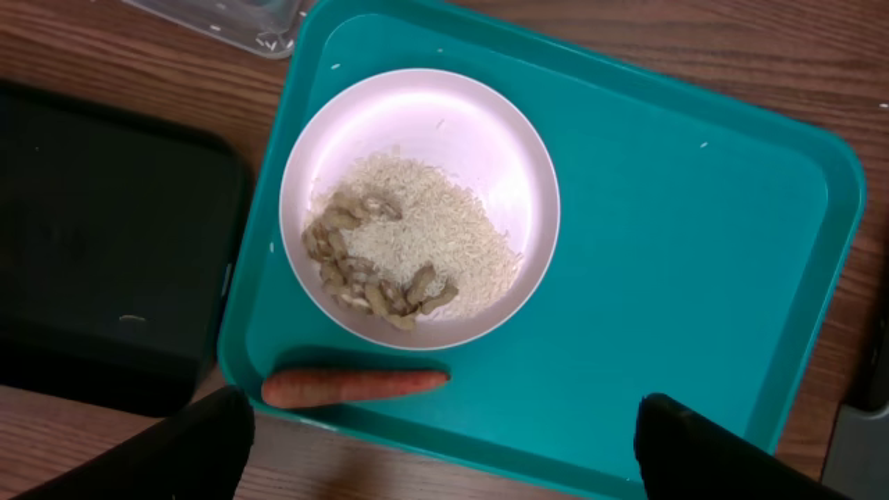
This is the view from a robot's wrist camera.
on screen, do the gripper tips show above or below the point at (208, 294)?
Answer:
below
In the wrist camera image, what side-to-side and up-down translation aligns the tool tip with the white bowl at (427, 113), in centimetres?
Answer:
1.3 to the left, then 2.2 up
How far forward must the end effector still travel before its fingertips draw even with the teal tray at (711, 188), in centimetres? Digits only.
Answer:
24.3
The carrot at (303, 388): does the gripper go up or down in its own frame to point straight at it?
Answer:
down
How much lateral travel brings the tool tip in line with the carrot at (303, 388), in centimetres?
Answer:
9.4 to the left
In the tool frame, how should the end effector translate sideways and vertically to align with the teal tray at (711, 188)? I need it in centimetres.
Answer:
19.4 to the right, then 3.0 down
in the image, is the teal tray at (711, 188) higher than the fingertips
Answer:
yes
